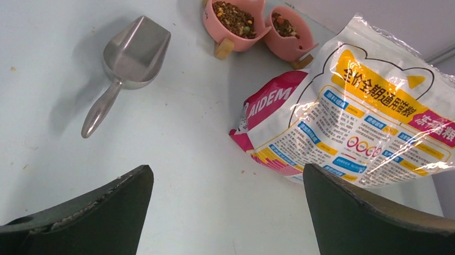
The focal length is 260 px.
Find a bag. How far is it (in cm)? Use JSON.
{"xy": [373, 117], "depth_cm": 33.6}
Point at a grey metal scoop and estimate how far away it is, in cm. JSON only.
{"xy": [135, 51], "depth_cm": 41.6}
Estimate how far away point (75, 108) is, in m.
0.355
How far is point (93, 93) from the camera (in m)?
0.374
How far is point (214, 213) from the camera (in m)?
0.402
